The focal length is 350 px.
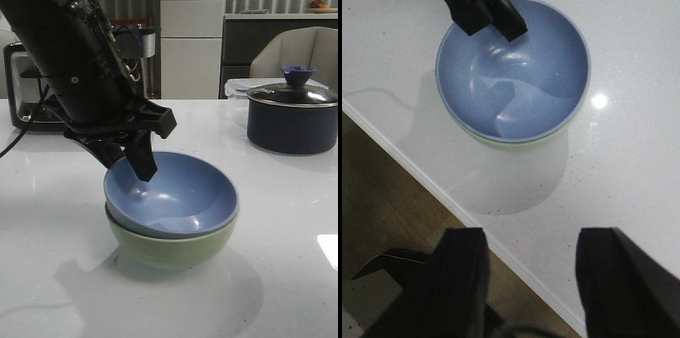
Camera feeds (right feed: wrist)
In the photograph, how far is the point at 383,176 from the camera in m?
1.301

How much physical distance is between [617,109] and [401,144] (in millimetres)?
231

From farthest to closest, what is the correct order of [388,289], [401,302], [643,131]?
[388,289]
[643,131]
[401,302]

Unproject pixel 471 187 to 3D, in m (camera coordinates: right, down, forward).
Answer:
(-0.039, 0.018, 0.347)

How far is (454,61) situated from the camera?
32.4 cm

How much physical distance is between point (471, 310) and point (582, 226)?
10.00 inches

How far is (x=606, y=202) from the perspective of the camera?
0.332 meters

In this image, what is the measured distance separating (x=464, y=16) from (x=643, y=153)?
0.214m

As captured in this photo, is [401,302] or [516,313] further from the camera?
[516,313]

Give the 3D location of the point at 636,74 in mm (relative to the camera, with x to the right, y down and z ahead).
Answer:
(140, -106, 381)

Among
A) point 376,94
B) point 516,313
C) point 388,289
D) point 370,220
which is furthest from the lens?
point 370,220

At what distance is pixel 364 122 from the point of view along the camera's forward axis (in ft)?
1.247

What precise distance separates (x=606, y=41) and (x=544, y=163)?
170mm

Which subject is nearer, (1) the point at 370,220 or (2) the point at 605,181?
(2) the point at 605,181

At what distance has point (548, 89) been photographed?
0.353 m

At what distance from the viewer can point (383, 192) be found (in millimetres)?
1281

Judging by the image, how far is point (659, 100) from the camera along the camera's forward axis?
36.8 centimetres

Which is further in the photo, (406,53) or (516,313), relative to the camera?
(516,313)

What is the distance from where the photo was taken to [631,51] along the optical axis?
392 mm

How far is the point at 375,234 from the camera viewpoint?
1.231m

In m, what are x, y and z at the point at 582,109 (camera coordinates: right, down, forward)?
(0.077, -0.064, 0.369)

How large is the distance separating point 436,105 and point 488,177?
103 mm
